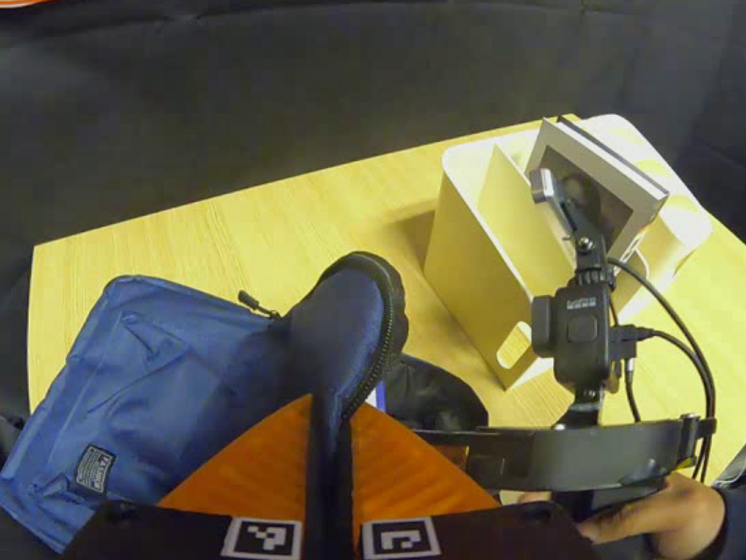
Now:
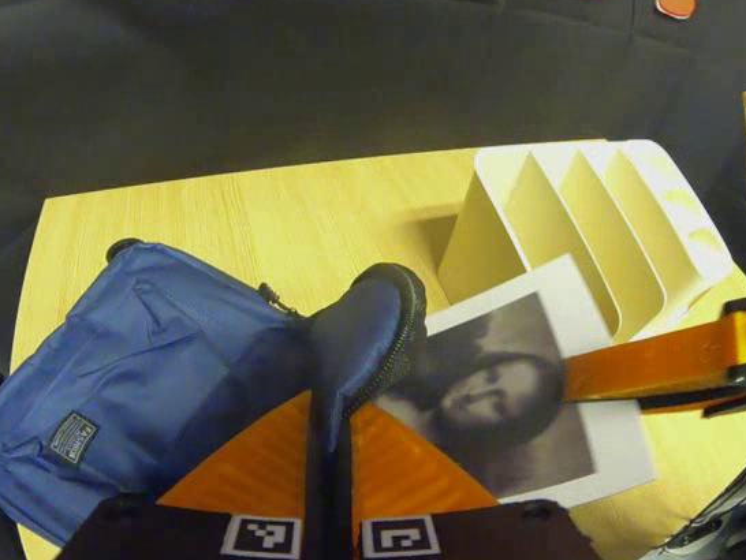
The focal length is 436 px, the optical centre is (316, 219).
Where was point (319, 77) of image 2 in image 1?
[281, 95]
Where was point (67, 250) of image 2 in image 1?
[64, 294]
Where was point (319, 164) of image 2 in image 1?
[294, 178]
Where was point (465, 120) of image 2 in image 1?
[430, 117]
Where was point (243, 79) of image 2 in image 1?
[208, 107]
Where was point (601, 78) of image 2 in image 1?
[559, 58]
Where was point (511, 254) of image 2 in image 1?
[488, 245]
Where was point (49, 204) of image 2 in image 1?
[39, 251]
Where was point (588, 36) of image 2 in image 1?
[540, 19]
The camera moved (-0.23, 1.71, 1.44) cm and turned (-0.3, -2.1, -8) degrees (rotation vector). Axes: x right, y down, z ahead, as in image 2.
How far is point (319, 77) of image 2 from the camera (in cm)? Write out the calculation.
In image 1: (281, 95)
Lens distortion: too large to triangulate
Depth ≈ 52.2 cm
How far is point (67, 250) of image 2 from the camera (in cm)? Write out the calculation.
In image 1: (64, 294)
Lens distortion: too large to triangulate
Depth ≈ 52.3 cm
